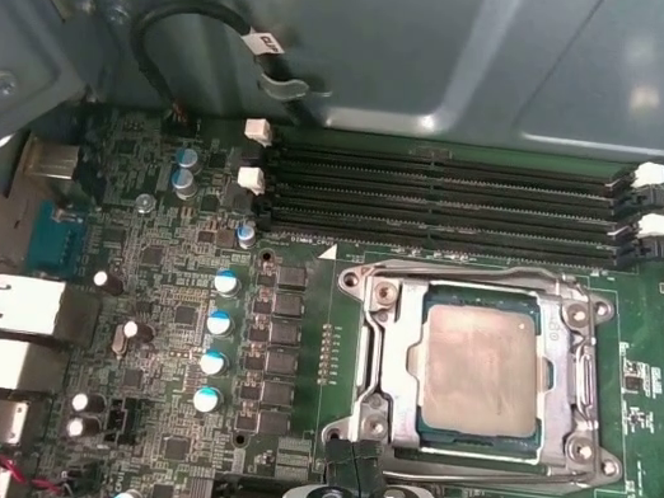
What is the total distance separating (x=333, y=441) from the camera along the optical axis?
0.15 m

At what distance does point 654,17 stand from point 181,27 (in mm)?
139

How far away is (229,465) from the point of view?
16.6 cm

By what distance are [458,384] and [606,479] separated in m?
0.06

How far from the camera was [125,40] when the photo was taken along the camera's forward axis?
0.17 meters

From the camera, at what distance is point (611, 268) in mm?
194

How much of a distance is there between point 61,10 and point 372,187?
0.12 meters

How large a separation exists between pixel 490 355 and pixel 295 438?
0.07m

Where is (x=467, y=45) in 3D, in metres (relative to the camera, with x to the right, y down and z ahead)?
(0.043, -0.064, 0.162)

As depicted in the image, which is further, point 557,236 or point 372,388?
point 557,236

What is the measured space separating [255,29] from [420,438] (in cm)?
14.7

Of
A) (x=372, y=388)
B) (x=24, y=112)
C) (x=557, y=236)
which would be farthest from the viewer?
(x=557, y=236)

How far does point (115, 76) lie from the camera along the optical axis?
0.594 ft

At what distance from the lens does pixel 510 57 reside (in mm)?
163

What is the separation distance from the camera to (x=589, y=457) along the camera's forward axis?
0.546 ft

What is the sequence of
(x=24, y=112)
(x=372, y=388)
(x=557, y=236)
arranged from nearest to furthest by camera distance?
(x=24, y=112), (x=372, y=388), (x=557, y=236)

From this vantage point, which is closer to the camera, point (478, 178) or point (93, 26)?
point (93, 26)

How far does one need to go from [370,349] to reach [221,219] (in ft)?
0.25

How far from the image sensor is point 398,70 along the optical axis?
0.18 meters

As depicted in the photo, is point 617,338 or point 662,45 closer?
point 662,45

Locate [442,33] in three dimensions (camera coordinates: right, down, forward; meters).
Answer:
(0.034, -0.067, 0.159)

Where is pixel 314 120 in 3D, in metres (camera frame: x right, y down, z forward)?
(-0.007, -0.053, 0.209)

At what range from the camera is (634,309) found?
19.0 centimetres
